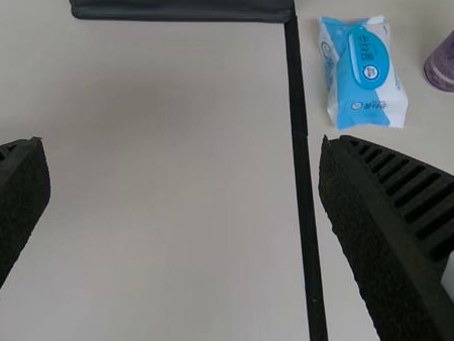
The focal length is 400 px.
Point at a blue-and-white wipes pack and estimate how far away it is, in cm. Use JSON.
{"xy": [367, 93], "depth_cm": 44.1}
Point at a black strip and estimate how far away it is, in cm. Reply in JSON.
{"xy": [311, 299], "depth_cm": 39.5}
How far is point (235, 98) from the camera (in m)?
0.49
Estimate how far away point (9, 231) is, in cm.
9.1
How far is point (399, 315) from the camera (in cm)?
7.0
